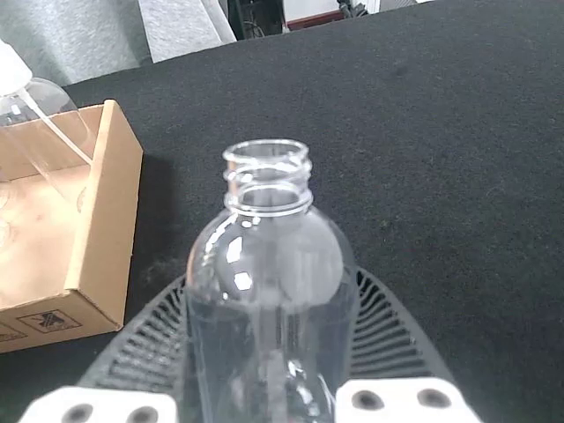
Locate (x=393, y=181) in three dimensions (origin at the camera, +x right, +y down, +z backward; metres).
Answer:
(0.072, -0.016, -0.249)

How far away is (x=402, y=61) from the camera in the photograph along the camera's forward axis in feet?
1.01

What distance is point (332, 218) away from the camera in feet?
0.79

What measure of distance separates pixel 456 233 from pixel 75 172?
0.757 ft

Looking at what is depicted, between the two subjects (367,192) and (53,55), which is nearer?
(367,192)

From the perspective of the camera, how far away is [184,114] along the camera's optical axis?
32.4cm

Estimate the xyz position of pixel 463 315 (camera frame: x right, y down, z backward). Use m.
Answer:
(0.091, 0.053, -0.198)

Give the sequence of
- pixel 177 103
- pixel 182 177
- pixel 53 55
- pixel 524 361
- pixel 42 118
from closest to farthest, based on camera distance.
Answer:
pixel 524 361 < pixel 42 118 < pixel 182 177 < pixel 177 103 < pixel 53 55

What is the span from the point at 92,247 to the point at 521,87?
28.6cm

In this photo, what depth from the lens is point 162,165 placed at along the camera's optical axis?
29.5 centimetres

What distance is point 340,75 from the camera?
31.4 cm

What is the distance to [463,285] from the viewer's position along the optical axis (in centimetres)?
20.6

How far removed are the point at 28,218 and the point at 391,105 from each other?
0.886ft

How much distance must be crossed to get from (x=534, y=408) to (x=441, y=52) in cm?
24.5

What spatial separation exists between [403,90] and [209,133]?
0.15m

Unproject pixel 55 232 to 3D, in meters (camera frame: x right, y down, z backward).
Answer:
(-0.151, 0.017, -0.274)

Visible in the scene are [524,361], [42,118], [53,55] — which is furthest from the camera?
[53,55]

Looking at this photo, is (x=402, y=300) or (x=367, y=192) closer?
(x=402, y=300)

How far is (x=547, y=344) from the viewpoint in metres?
0.18

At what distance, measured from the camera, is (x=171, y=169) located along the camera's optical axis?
0.955ft

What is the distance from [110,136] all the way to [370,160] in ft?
0.55

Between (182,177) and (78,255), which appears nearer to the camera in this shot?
(78,255)

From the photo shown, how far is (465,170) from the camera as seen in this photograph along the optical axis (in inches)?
9.60
